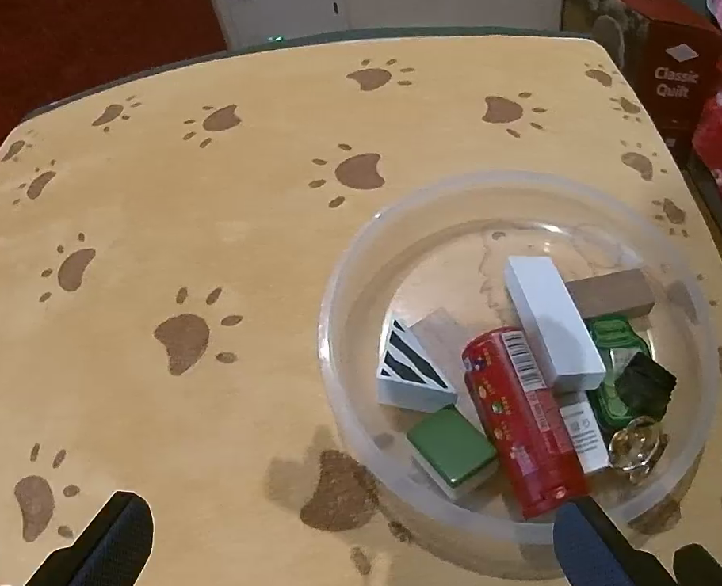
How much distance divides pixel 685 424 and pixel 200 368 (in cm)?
29.4

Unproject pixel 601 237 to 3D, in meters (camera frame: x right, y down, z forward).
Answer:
(0.164, -0.042, 0.305)

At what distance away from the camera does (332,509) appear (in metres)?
0.23

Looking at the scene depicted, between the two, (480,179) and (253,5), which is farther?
(253,5)

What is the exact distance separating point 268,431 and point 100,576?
0.19 m

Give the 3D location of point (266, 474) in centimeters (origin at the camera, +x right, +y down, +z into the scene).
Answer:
(-5.1, 9.7, 24.6)

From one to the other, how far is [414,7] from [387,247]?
1553 mm

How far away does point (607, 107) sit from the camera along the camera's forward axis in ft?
1.28

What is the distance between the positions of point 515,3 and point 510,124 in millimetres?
1442

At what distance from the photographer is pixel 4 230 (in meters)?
0.41

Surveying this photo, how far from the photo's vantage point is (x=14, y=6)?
53.1 cm

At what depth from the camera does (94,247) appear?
36.4cm

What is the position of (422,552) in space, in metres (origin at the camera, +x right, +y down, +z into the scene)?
(0.031, 0.126, 0.214)

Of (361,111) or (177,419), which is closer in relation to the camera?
(177,419)

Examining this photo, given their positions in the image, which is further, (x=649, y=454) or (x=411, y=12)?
(x=411, y=12)

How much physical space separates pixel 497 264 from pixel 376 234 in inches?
3.16

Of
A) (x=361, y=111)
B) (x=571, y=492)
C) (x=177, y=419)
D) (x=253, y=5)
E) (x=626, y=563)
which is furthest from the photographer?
(x=253, y=5)

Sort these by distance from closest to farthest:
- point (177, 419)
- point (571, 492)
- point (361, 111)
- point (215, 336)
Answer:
1. point (571, 492)
2. point (177, 419)
3. point (215, 336)
4. point (361, 111)

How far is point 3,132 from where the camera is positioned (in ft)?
1.80

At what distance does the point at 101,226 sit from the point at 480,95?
1.148 ft

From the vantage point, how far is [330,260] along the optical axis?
320 mm

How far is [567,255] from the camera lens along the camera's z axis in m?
0.30

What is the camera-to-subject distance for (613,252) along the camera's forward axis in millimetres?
298
